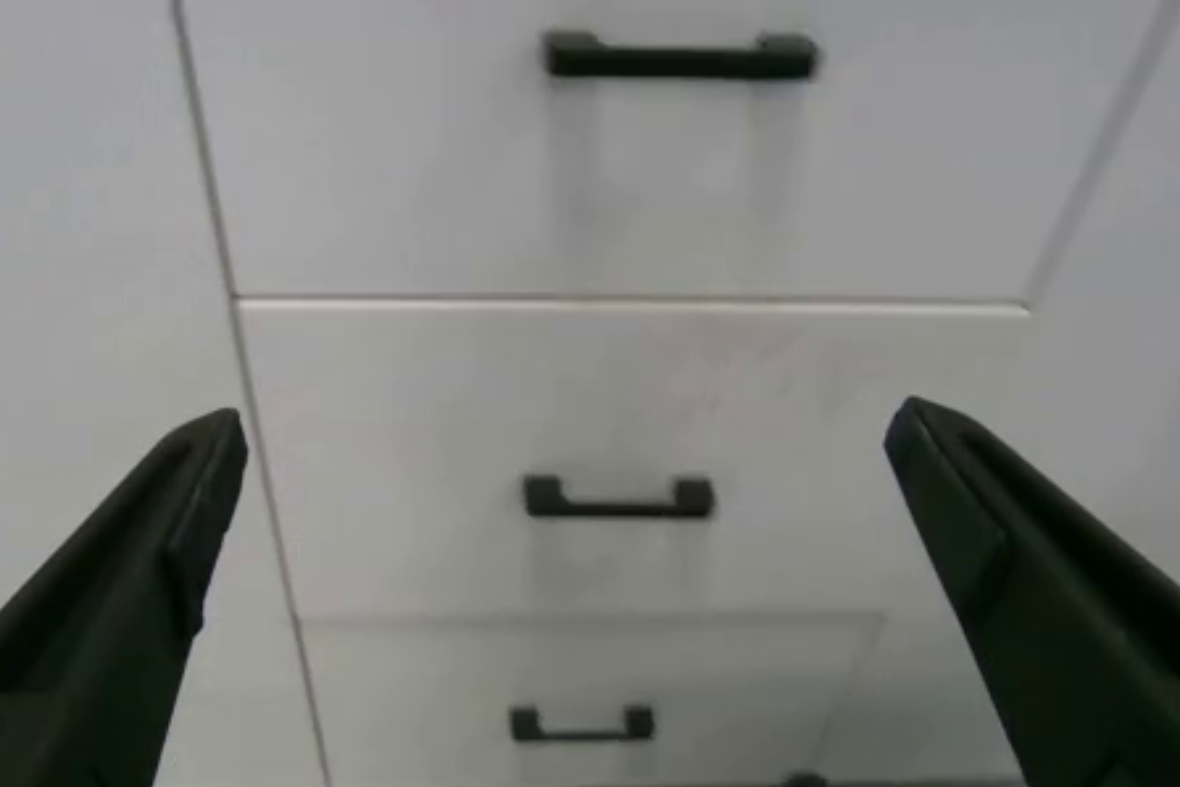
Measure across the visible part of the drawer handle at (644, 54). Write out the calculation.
Physical span ≈ 10.2 cm
Edge pixels: (546, 53), (817, 57)
Apparent span = √((817 - 546)² + (57 - 53)²) = 271 px
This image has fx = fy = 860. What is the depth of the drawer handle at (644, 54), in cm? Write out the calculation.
Depth = focal length · physical span / apparent span = 860 · 10.2 / 271 = 32.4 cm
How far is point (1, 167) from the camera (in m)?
0.341
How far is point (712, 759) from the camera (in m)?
0.649
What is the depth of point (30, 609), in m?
0.087
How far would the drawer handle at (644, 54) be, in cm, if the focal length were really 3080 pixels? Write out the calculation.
Depth = focal length · physical span / apparent span = 3080 · 10.2 / 271 = 115.9 cm
